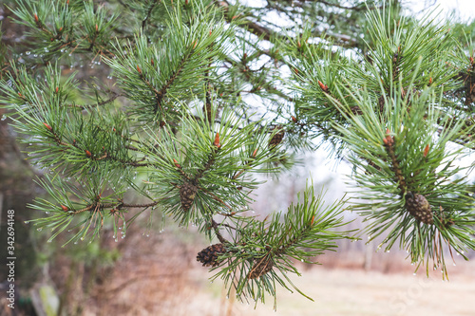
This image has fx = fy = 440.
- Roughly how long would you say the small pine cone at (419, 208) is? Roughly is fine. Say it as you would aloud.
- four centimetres
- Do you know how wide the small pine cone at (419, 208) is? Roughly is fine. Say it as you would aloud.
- two centimetres
